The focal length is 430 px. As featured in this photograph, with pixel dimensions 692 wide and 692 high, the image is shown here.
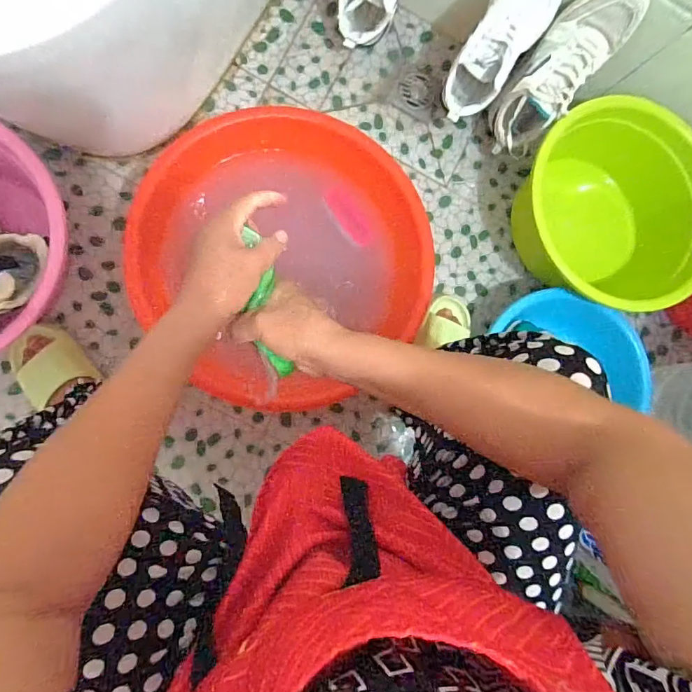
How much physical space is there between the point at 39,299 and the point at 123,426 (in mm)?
433

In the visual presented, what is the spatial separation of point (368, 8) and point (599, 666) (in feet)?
3.285

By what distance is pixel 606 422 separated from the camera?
0.307 meters

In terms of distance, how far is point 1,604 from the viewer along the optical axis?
22.6 cm

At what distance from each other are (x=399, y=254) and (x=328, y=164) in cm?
19.7

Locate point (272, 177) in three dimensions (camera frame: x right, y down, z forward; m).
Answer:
(-0.130, -0.296, 0.745)

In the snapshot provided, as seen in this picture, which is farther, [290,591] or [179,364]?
[290,591]

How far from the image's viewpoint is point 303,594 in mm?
381

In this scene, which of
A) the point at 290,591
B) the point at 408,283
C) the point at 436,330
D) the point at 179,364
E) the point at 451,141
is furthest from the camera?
the point at 451,141

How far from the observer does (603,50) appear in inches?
28.50

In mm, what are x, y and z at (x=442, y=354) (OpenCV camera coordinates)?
(77, 6, 354)

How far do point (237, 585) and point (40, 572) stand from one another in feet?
0.651

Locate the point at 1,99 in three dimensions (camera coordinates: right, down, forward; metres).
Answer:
(-0.430, -0.307, 0.511)

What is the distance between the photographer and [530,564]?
41.8 centimetres

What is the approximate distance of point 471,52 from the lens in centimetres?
76.9

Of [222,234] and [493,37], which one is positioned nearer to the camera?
[222,234]

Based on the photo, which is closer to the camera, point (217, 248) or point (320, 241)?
point (217, 248)

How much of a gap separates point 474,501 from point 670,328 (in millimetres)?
838

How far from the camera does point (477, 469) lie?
1.393 ft

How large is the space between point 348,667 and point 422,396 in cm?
21.4

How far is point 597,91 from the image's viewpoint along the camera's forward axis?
0.889 meters

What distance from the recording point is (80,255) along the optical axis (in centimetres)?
75.5

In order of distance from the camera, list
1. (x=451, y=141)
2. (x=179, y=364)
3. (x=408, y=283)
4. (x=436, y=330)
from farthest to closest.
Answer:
1. (x=451, y=141)
2. (x=436, y=330)
3. (x=408, y=283)
4. (x=179, y=364)
